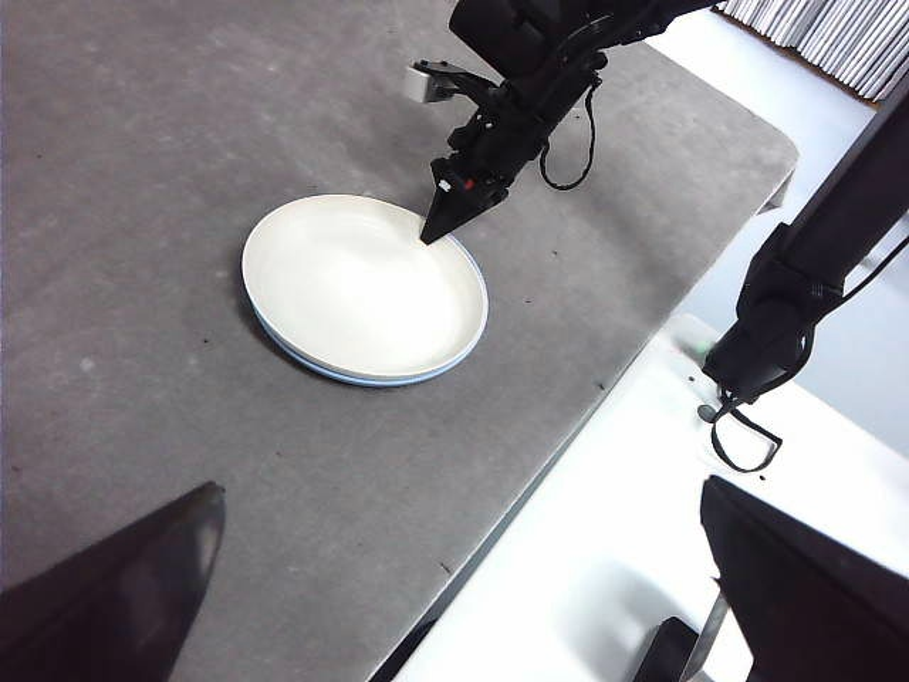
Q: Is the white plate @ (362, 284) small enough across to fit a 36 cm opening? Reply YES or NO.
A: YES
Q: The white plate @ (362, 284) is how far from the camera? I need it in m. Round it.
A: 0.56 m
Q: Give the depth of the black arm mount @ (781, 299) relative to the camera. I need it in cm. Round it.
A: 53 cm
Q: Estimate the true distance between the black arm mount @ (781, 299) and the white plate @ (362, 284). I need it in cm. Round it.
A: 35 cm
